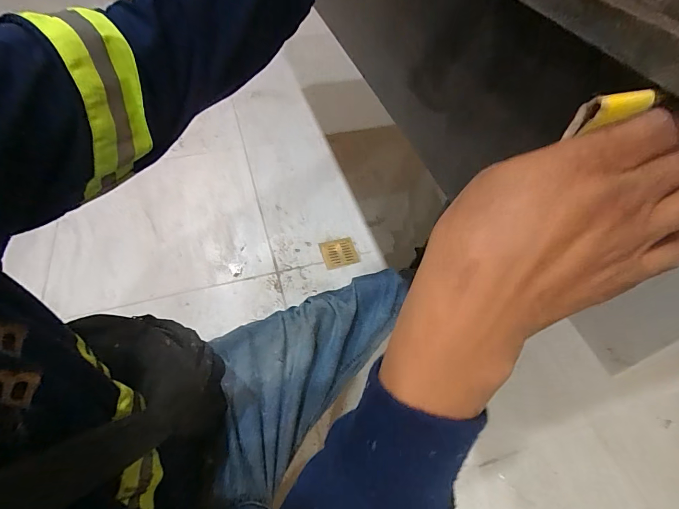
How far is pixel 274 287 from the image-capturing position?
101.3 cm

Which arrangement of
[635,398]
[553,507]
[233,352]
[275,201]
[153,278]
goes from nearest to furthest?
[233,352] → [553,507] → [635,398] → [153,278] → [275,201]

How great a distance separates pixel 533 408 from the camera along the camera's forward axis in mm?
815

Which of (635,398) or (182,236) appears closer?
(635,398)

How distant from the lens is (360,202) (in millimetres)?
1253

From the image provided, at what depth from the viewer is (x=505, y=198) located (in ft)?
0.529

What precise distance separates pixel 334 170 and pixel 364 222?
248mm

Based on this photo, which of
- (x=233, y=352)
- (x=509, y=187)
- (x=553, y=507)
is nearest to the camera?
(x=509, y=187)

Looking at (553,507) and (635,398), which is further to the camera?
(635,398)

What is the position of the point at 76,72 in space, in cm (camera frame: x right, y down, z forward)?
(-17.3, -11.9, 23.9)

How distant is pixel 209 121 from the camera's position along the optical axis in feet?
4.612

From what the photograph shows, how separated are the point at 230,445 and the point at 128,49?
0.426m

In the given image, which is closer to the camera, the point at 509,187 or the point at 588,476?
the point at 509,187

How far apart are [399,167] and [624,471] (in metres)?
0.970

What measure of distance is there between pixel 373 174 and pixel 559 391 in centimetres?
82.7

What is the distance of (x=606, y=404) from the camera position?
0.833 metres

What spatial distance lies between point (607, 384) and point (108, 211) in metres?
1.420

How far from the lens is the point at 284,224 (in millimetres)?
1155

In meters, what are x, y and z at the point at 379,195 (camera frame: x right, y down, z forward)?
(0.134, -0.200, 1.238)

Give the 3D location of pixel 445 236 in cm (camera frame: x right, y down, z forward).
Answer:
(5.1, -0.9, 17.5)

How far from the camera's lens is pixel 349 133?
57.27 inches

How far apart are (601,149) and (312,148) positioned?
1295mm

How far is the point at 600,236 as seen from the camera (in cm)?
15.6
